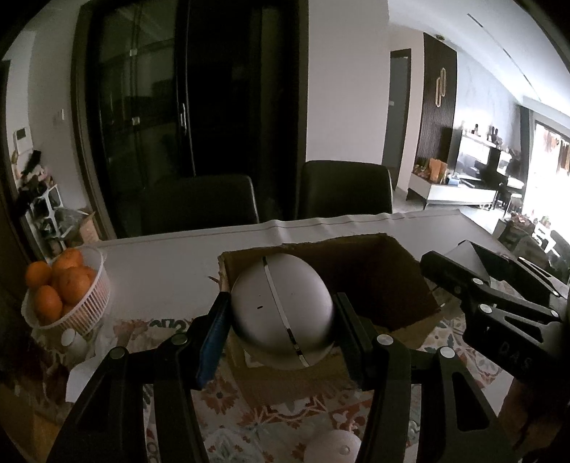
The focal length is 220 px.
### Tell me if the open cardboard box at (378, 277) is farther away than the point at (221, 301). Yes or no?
Yes.

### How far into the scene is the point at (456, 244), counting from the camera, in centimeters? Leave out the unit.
53.5

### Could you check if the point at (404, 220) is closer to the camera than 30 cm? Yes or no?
No.

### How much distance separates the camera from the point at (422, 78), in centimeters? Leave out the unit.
181.0

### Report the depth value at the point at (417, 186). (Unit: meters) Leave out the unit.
2.353

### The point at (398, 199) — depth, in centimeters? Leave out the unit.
258.2

